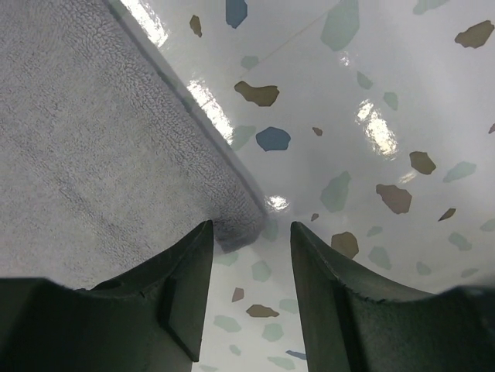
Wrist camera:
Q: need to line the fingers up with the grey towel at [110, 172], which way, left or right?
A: Easy: left.
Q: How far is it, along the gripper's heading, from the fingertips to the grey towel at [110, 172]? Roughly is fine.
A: Around 0.03 m forward.
